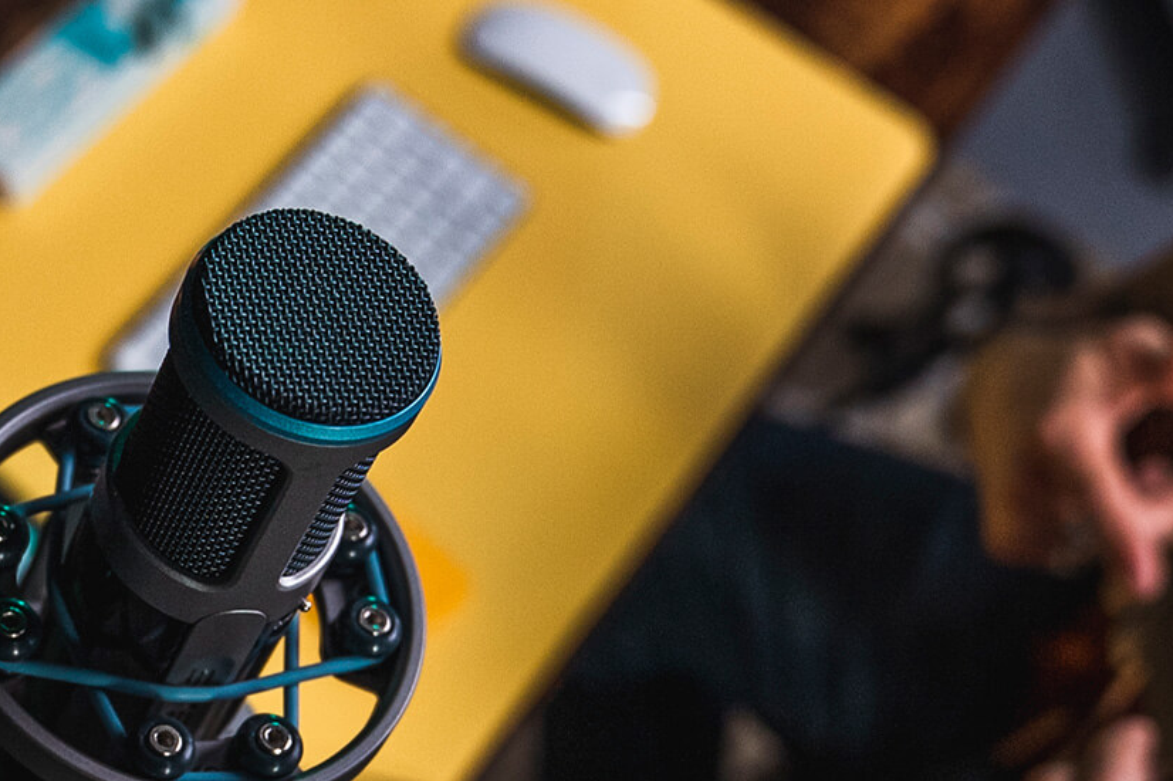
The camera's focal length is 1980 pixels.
Query: I'd like to know which is nearer the camera: the point at (253,685) or the white keyboard at (378,196). Use a full sentence.
Result: Weighing the point at (253,685) against the white keyboard at (378,196) for camera distance, the nearer is the point at (253,685).
Query: What is the true 3D distance from the condenser microphone at (132,632) to the teal accent ring at (298,426) (inches)? Use a full sentence.
Result: The actual distance between the condenser microphone at (132,632) and the teal accent ring at (298,426) is close to 2.8 inches.
Query: Depth estimate for the condenser microphone at (132,632), please. Give it in inches. Use a full sentence.
Result: In this image, the depth of the condenser microphone at (132,632) is roughly 18.0 inches.
